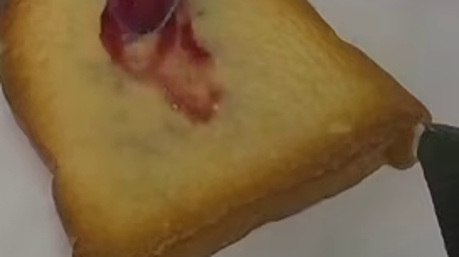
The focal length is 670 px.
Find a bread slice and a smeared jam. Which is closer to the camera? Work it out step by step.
Bread slice: pixel (158, 188), depth ≈ 18.3 cm
Smeared jam: pixel (168, 57), depth ≈ 21.3 cm
Comparison: 18.3 < 21.3
Closer: bread slice
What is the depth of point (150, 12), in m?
0.218
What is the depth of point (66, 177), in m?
0.190
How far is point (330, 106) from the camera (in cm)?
19.2
